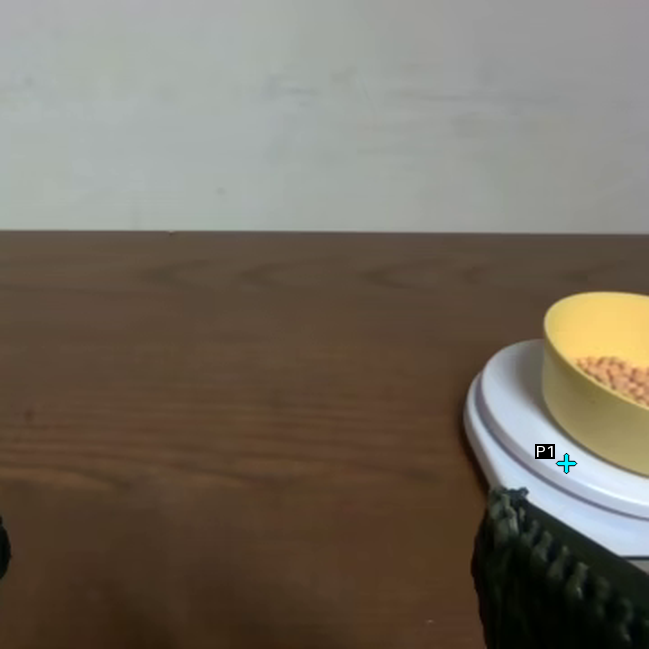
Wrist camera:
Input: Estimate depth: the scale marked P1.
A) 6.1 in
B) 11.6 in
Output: B
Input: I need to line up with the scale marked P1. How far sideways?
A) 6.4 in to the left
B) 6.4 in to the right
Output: B
